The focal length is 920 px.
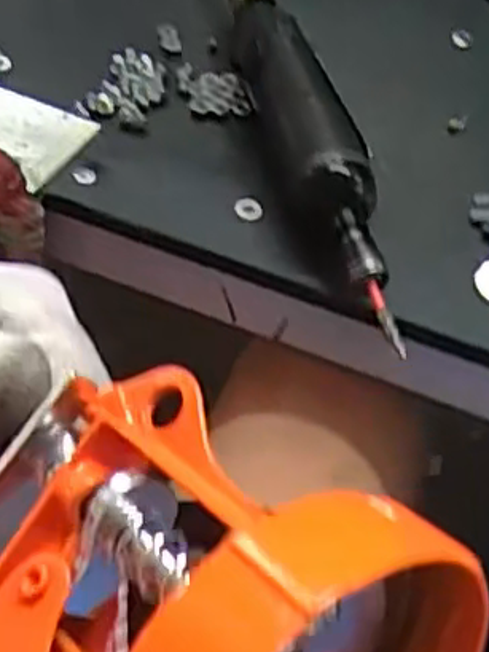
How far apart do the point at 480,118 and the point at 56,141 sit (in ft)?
0.709

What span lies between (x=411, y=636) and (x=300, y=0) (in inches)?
18.78

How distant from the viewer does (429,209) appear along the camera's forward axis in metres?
0.452

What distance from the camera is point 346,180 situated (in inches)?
16.53

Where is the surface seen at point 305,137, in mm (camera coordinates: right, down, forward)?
(29, -84, 440)

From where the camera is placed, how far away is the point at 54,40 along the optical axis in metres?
0.565

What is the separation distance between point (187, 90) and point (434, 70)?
0.432 feet

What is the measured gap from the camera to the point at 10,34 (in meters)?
0.568

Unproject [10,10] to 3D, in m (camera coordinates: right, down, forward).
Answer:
(-0.131, -0.175, 0.576)

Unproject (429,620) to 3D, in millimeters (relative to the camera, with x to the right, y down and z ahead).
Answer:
(31, 49, 147)

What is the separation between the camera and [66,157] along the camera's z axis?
475 millimetres

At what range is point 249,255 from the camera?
0.444 metres

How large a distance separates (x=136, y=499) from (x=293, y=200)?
0.291m

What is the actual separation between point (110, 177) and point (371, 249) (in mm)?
145

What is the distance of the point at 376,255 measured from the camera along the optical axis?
40.1cm

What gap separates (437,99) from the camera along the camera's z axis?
0.501 metres

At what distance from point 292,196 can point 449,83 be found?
0.131 m

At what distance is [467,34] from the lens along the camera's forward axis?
0.540 metres
